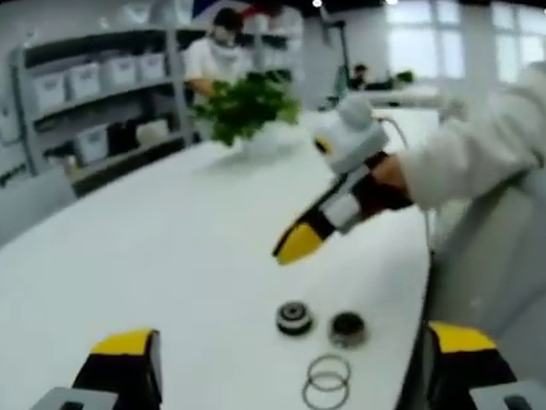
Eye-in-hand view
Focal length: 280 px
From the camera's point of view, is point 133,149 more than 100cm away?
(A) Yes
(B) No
(A)
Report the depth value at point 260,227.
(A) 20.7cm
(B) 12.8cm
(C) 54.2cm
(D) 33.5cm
(C)
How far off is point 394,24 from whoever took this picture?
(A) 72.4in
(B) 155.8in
(B)
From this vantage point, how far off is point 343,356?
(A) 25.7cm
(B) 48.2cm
(A)
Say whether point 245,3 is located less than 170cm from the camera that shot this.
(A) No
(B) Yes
(A)
